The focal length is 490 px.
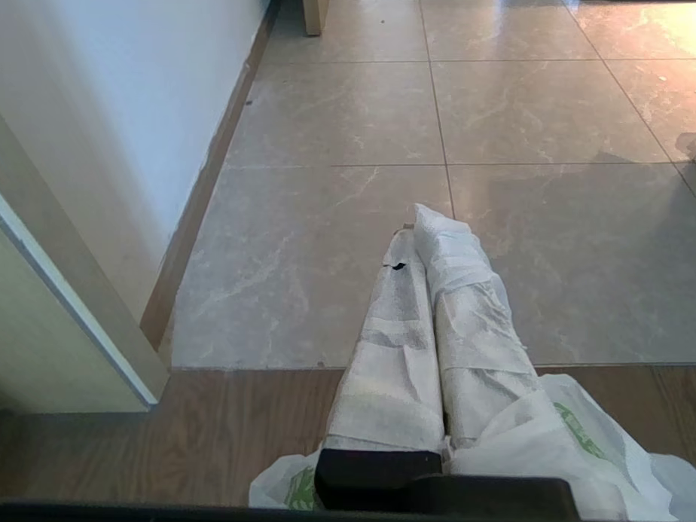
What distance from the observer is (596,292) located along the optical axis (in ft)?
3.19

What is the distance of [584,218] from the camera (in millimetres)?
1125

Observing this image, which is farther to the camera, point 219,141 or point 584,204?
point 219,141

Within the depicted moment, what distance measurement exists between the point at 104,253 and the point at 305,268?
40.1 centimetres

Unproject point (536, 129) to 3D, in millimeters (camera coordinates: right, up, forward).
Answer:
(549, 381, 1388)

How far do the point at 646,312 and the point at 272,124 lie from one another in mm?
1106

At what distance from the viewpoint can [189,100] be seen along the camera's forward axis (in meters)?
1.16

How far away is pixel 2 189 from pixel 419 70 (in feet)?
4.62

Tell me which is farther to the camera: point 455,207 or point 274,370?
point 455,207

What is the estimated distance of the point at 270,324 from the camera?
97.4 centimetres

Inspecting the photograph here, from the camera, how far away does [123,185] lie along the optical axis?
868mm

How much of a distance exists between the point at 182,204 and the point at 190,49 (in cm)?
37.6

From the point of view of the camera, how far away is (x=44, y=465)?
0.81m

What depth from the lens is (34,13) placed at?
0.65 meters

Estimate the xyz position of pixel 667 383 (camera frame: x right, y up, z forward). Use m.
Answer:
(0.569, -0.218, 0.828)

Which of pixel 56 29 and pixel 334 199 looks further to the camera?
pixel 334 199

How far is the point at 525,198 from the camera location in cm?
118.3

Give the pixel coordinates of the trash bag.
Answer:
[575,441]
